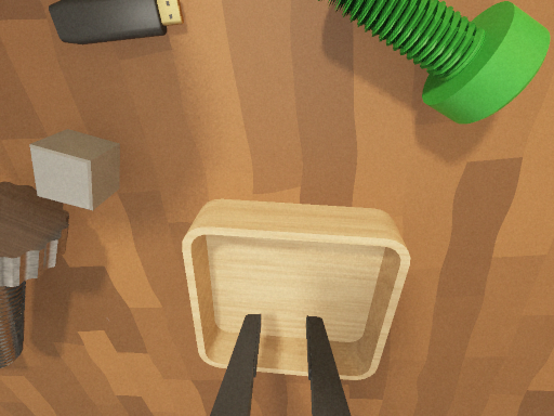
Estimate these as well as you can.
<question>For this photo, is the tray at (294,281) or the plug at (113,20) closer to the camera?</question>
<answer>The plug.</answer>
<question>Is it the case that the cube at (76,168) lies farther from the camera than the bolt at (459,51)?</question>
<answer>Yes.</answer>
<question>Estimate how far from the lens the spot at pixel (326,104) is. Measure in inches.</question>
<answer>4.5 inches.</answer>
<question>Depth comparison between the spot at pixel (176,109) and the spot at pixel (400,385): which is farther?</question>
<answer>The spot at pixel (400,385).</answer>
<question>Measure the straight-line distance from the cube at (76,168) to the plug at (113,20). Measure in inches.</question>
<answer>2.1 inches.</answer>
